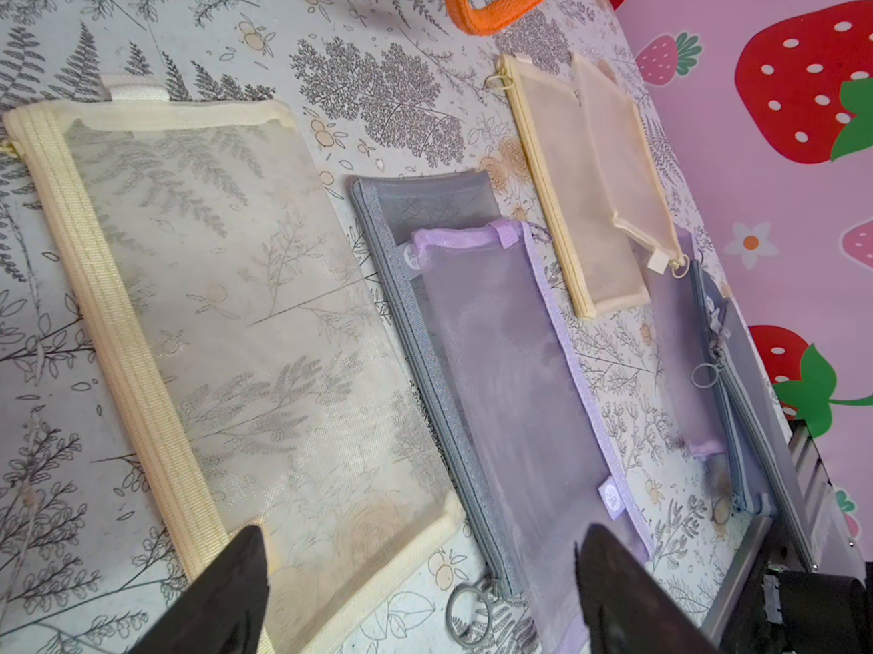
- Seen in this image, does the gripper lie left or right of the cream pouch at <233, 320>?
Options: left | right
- right
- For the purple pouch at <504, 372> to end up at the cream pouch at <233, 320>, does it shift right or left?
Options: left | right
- left
